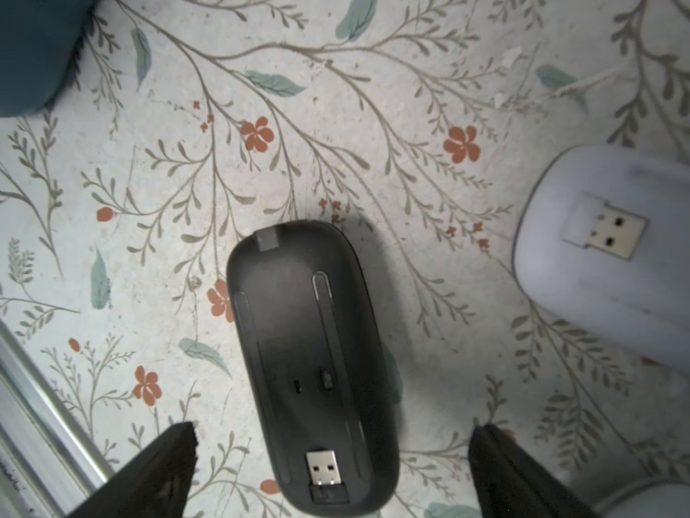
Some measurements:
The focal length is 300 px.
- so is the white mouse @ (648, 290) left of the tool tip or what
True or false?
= False.
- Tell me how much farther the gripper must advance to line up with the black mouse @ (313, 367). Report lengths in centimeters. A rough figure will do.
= 2
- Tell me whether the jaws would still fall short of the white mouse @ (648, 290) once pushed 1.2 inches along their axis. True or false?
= False.
